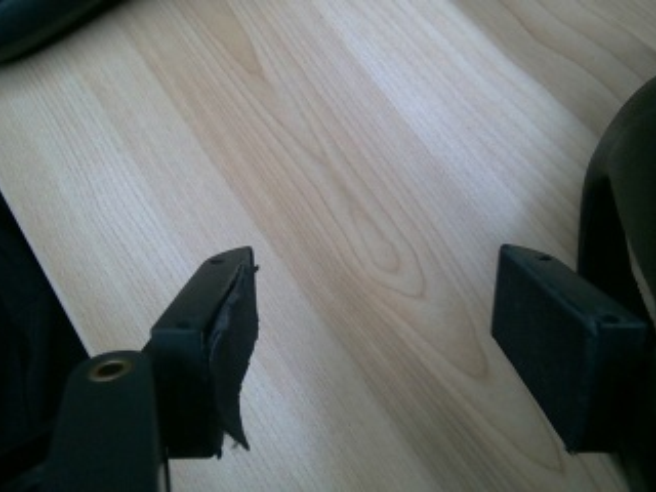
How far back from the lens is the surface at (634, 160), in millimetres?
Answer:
Depth: 116 mm.
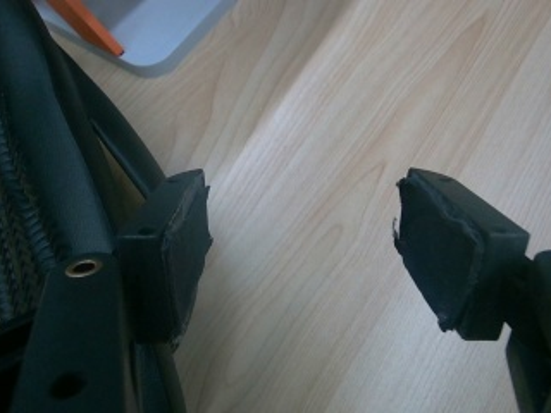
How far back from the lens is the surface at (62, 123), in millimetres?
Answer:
Depth: 143 mm.
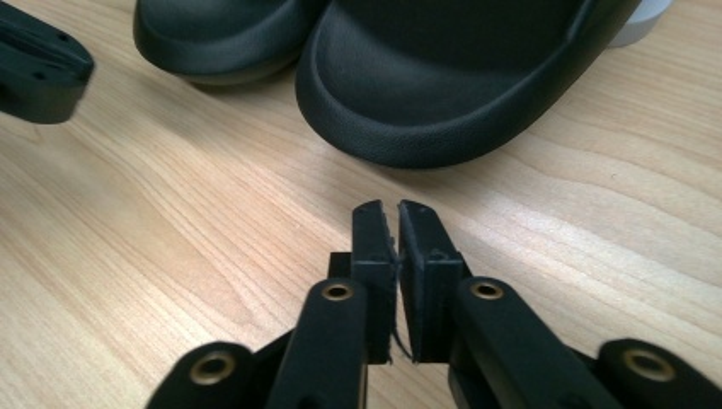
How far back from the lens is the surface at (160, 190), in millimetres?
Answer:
Depth: 158 mm.
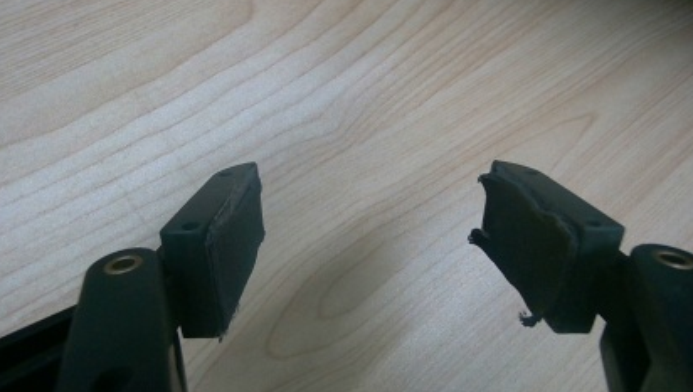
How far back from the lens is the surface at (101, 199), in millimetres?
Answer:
Depth: 130 mm.
